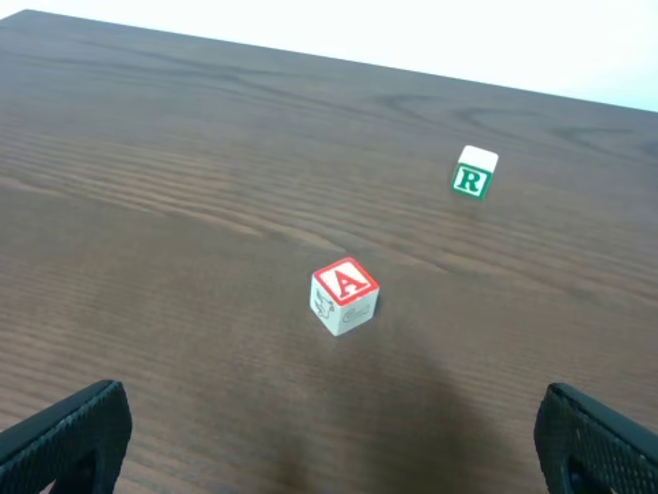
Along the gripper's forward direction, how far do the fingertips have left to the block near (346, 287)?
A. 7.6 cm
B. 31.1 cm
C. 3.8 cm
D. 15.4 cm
D. 15.4 cm
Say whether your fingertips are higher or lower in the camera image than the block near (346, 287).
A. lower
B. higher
A. lower
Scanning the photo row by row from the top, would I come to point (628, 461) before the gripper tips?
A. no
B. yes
A. no
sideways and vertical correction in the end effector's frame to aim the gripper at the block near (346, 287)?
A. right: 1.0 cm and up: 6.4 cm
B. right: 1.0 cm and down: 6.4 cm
B. right: 1.0 cm and down: 6.4 cm
